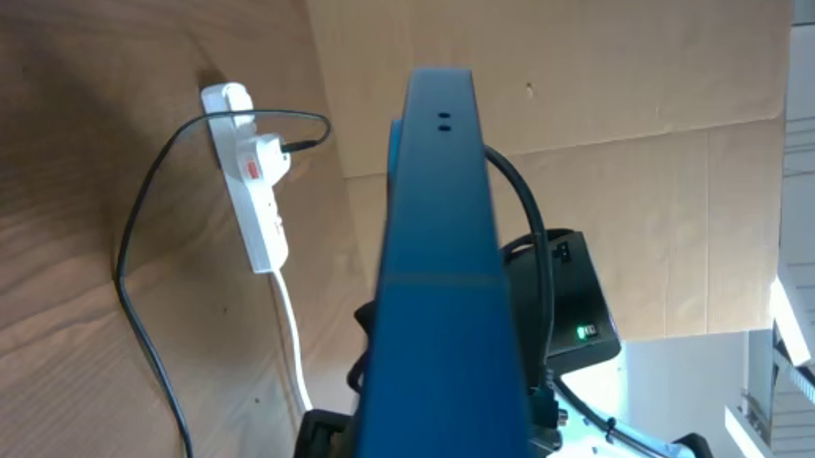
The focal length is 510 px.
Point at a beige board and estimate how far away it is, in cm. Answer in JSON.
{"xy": [619, 38], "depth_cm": 84.2}
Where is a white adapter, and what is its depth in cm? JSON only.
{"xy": [255, 162], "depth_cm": 51.5}
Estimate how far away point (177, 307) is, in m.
0.433
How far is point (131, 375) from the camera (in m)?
0.369
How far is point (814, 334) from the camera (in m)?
3.187
